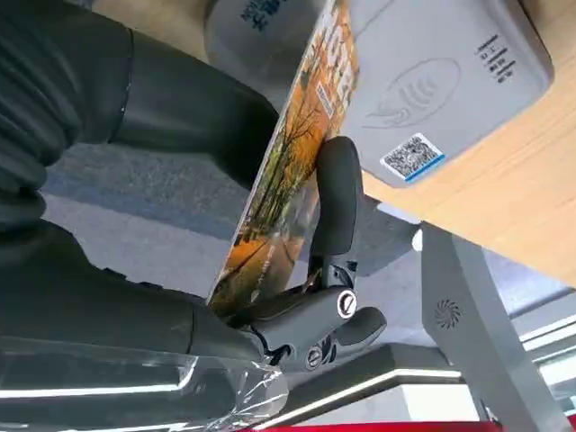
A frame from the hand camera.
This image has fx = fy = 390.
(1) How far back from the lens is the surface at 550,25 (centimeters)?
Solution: 15.6 centimeters
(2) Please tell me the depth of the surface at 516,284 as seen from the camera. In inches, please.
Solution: 93.2 inches
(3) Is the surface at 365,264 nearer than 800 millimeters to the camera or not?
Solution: no
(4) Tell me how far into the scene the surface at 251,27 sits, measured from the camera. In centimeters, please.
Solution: 12.8 centimeters
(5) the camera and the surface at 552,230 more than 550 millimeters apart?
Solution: no
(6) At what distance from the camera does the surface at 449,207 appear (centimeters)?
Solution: 25.4 centimeters
